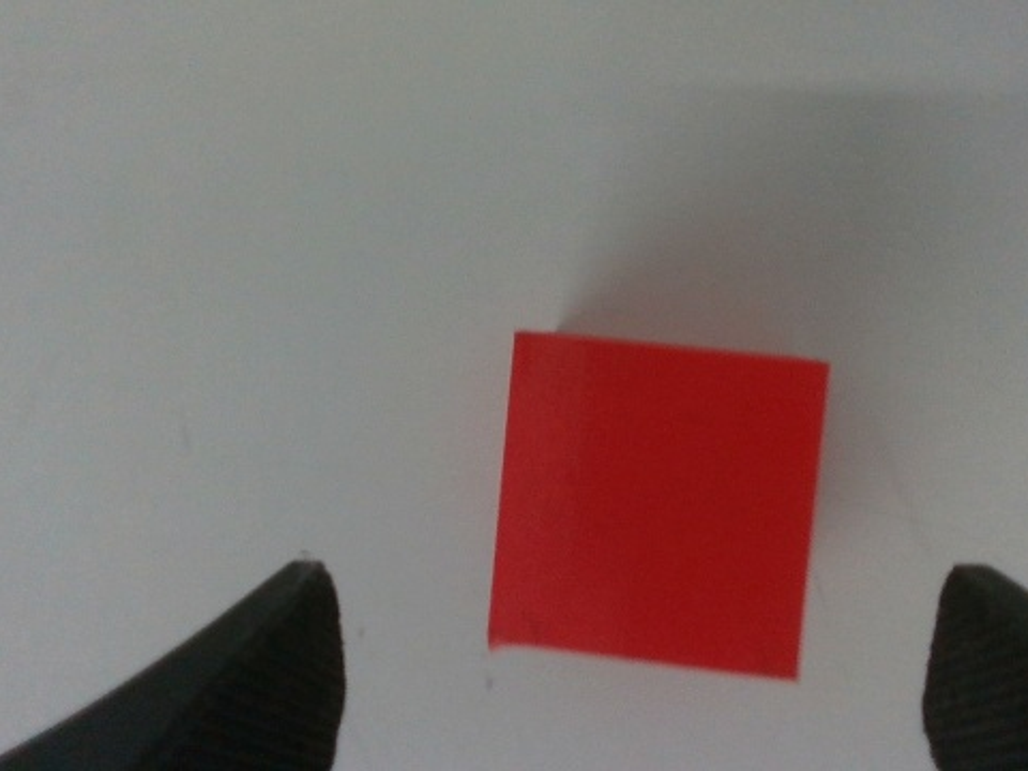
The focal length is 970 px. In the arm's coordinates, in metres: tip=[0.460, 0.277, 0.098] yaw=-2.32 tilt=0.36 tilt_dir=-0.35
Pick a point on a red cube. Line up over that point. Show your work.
Red cube: pixel (660, 457)
Where the gripper would land: (653, 572)
Gap right in the picture ≈ 0.001 m
Gap up in the picture ≈ 0.019 m
Picture right, in the arm's axes = (cos(yaw), sin(yaw)) = (cos(-2.32), sin(-2.32)) = (-0.681, -0.732)
Picture up, in the arm's axes = (-sin(yaw), cos(yaw)) = (0.732, -0.681)
Move = gap right × picture right + gap up × picture up = 0.001 × (-0.681, -0.732) + 0.019 × (0.732, -0.681) = (0.013, -0.014) m
Goal = tip + move = (0.460, 0.277) + (0.013, -0.014) = (0.473, 0.263) m
Length of the move = √(0.013² + (-0.014)²) = 0.019 m
Lined up before the move (within 0.02 m)? 0.019 < 0.02, so yes
